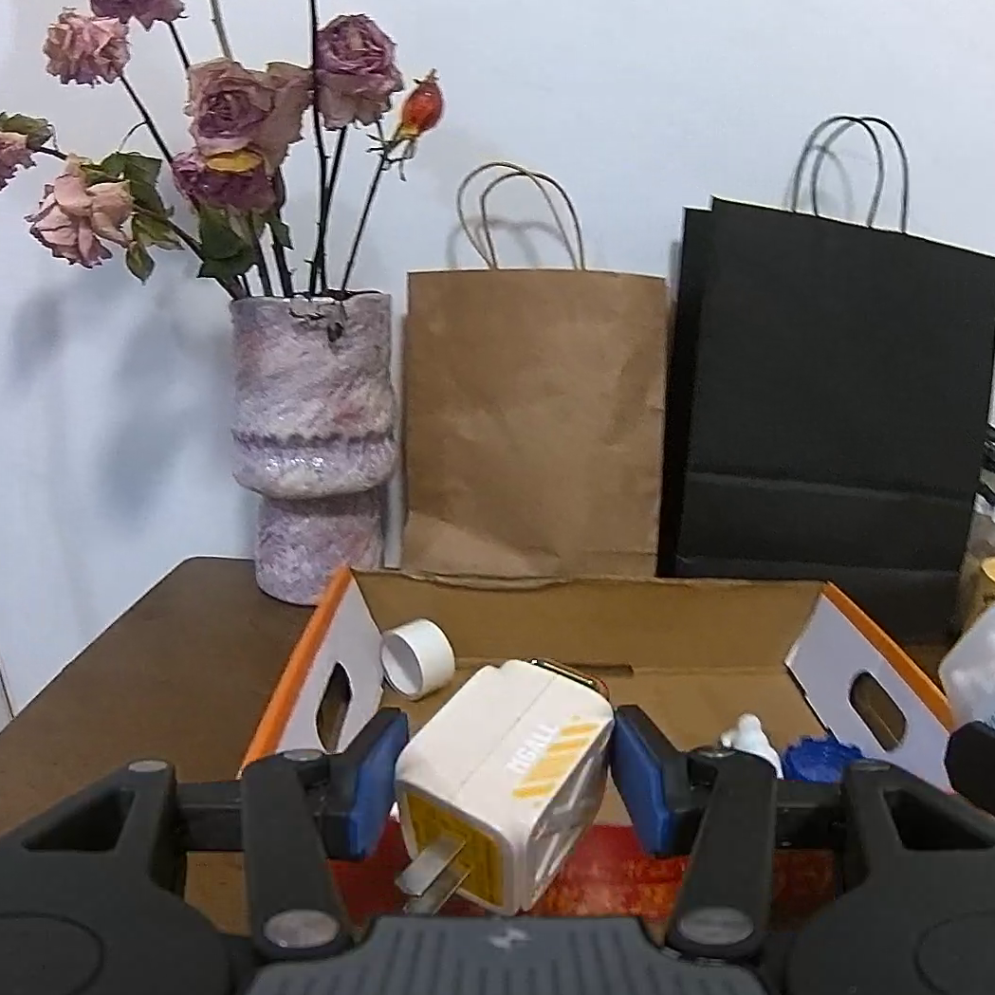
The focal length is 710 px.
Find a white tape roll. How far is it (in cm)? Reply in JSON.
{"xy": [417, 655], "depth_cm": 41.0}
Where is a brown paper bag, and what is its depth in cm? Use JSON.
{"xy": [535, 416], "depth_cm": 53.6}
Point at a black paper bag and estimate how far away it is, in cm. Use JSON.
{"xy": [828, 409], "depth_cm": 47.7}
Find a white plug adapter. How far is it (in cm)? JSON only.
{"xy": [505, 783], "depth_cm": 13.1}
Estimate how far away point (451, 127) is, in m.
0.517
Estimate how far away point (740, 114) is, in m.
0.497
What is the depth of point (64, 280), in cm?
57.1
